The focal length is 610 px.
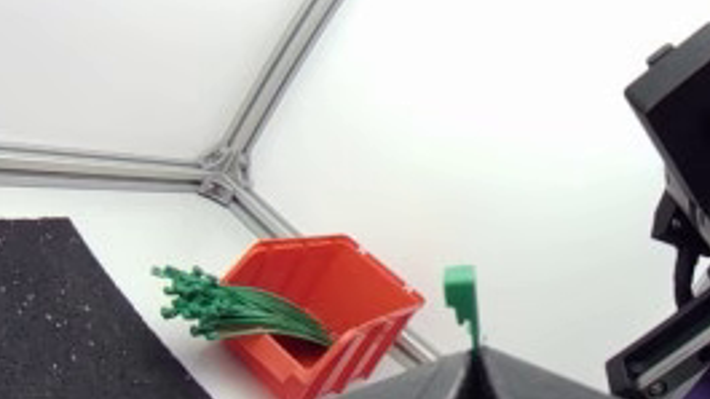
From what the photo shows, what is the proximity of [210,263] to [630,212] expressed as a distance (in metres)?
0.562

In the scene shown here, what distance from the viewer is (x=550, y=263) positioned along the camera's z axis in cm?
78.4

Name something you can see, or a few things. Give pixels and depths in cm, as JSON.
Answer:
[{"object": "box", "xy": [344, 298], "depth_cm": 77.9}]

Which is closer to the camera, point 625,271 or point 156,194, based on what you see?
point 625,271

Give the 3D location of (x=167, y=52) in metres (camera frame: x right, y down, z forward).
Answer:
(-0.265, -0.200, 0.801)

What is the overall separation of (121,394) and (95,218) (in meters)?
0.310

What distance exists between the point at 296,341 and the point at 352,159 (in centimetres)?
31.2

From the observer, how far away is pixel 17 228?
58.4 cm

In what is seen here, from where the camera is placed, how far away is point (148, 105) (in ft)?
2.734

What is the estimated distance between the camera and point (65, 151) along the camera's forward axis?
2.444 feet

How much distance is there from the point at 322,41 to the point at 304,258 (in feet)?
1.307

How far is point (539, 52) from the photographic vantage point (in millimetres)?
795

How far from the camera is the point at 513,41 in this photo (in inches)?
32.05

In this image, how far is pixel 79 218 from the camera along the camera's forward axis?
2.293ft

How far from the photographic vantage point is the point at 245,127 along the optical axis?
98.6cm

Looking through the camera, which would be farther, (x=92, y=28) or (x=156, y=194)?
(x=156, y=194)

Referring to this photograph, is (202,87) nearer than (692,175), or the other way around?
(692,175)

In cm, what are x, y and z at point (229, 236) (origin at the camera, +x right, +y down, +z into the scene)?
(-19.2, 5.6, 90.8)
